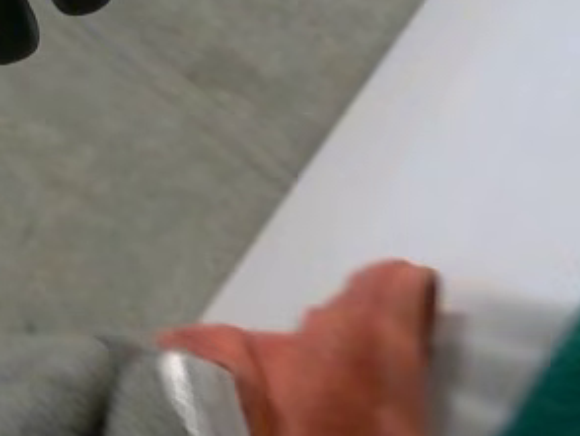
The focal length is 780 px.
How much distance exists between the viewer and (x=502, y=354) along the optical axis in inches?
10.52

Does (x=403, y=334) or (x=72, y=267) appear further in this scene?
(x=72, y=267)

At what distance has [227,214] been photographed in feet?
2.02

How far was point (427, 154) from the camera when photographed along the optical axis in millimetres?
436

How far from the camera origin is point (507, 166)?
1.145 feet

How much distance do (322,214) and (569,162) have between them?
232mm

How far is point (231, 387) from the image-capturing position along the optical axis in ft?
0.84

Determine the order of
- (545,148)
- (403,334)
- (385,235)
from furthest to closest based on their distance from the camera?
(385,235)
(545,148)
(403,334)

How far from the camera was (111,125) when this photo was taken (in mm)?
582

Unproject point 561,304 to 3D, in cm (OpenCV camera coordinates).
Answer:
(9.1, 2.9, 25.9)

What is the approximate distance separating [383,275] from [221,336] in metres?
0.11

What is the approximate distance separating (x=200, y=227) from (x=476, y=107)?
26.2cm

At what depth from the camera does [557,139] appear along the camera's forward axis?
32.9 centimetres

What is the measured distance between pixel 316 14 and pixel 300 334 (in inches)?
14.56

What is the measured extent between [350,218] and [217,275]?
0.17 metres

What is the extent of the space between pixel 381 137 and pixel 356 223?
0.301 feet

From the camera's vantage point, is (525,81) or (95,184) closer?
(525,81)

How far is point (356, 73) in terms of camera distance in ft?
2.14

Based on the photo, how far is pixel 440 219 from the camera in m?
0.37

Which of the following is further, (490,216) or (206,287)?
(206,287)

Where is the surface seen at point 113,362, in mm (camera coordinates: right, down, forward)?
(-59, 49, 262)

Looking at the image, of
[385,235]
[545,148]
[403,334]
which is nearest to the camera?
[403,334]

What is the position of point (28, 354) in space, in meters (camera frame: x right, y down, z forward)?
(-0.093, 0.048, 0.275)
